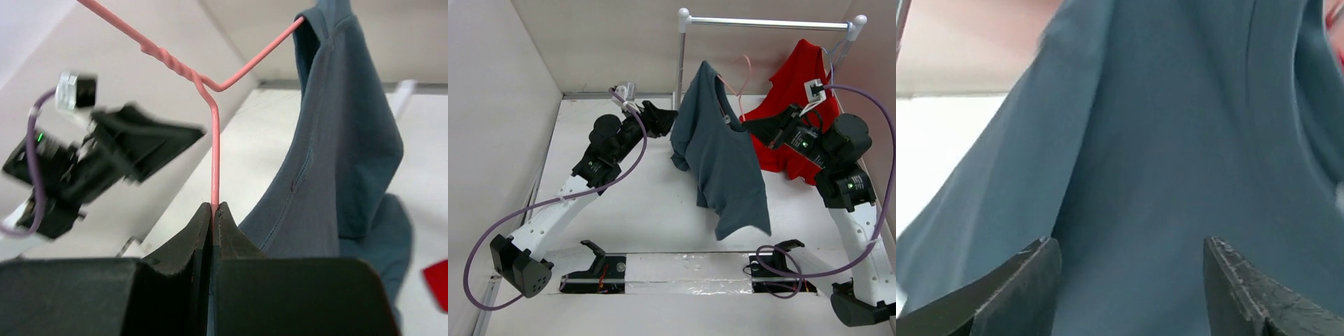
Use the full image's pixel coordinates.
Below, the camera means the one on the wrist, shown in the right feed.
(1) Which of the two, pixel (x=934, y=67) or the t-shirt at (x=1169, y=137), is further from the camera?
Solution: Pixel (x=934, y=67).
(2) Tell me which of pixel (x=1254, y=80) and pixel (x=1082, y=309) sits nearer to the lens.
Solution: Pixel (x=1254, y=80).
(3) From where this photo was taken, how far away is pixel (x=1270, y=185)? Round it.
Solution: 24 cm.
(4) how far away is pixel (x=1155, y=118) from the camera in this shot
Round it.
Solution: 26 cm.
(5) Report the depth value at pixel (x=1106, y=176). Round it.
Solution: 27 cm.
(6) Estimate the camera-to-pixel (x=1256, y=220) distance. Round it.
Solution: 25 cm.
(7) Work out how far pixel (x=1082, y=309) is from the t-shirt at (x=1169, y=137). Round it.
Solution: 11 cm.
